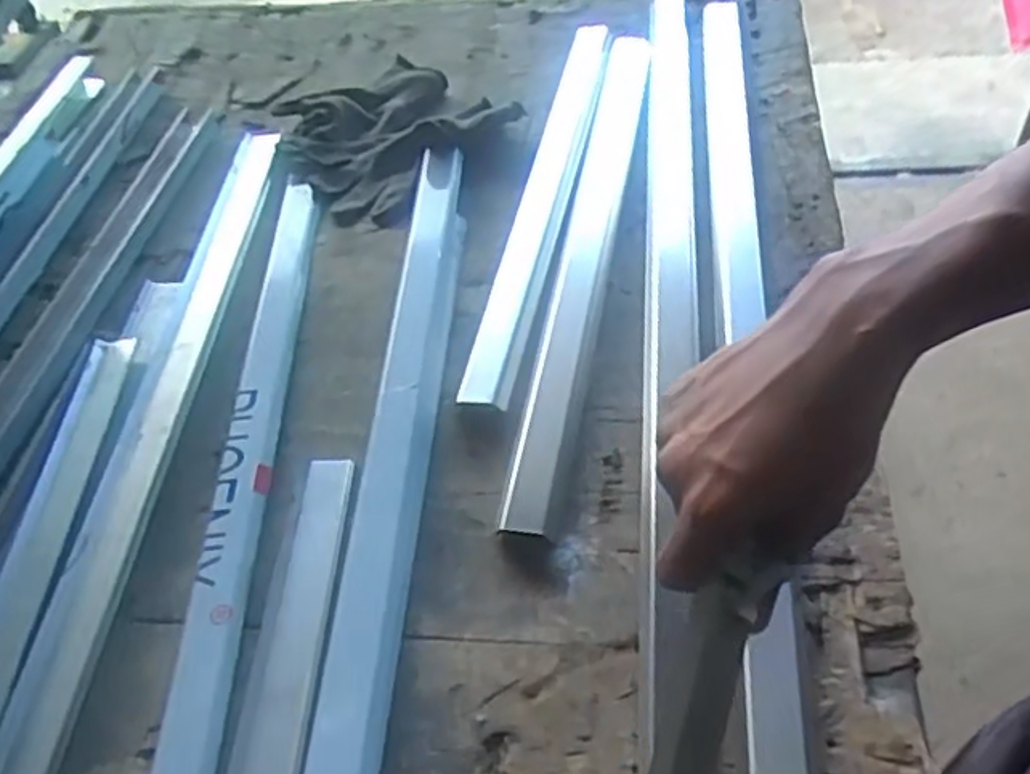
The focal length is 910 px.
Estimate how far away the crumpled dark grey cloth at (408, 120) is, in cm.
94.5
